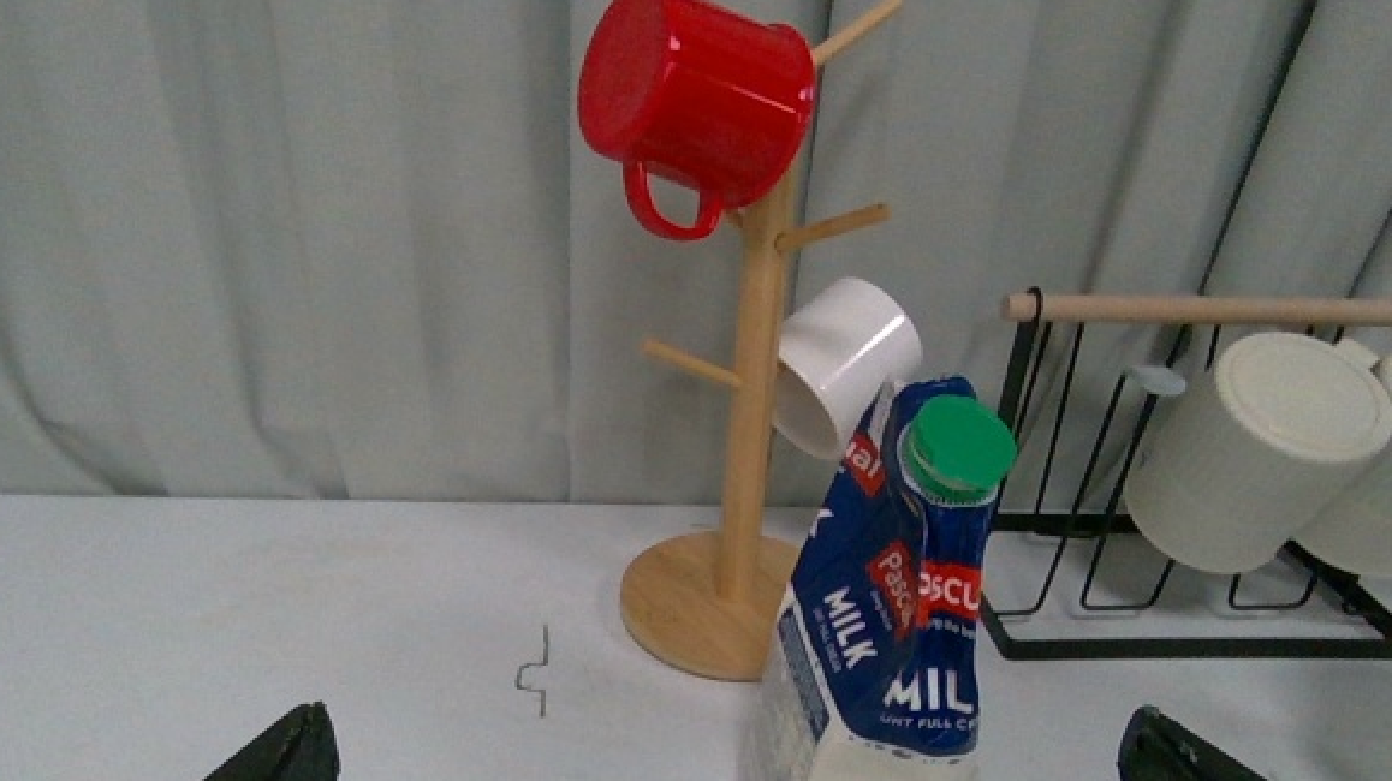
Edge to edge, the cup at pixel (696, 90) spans 90 mm.
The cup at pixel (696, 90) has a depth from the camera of 348 mm.
